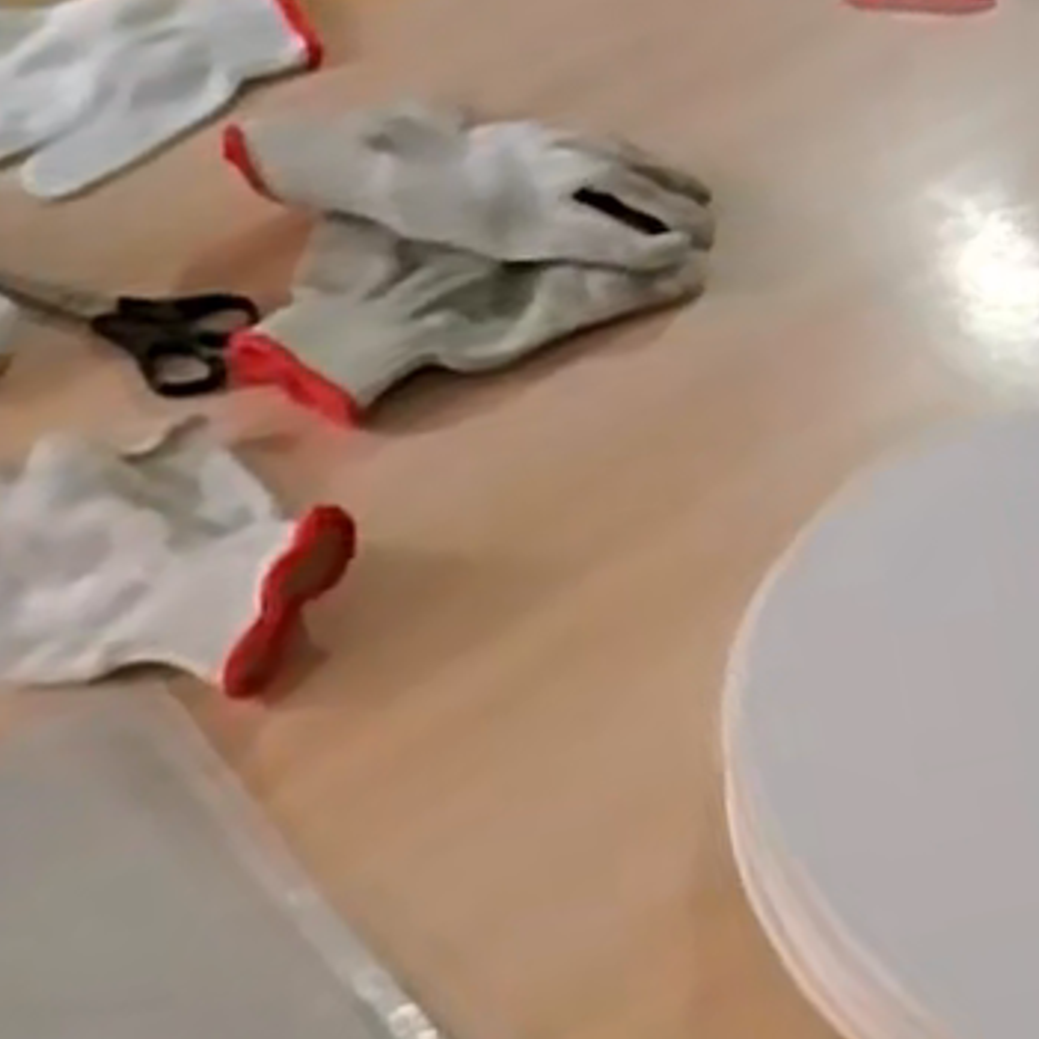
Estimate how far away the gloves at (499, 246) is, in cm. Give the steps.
Opposite edges: (233, 376), (710, 196)
Physical span: about 20.1 cm
Span in the image = sqrt((710 - 233)^2 + (376 - 196)^2) = 510 px
Focal length: about 2020 px
Distance from the camera = focal length * physical span / span in the image = 2020 * 20.1 / 510 = 79.6 cm
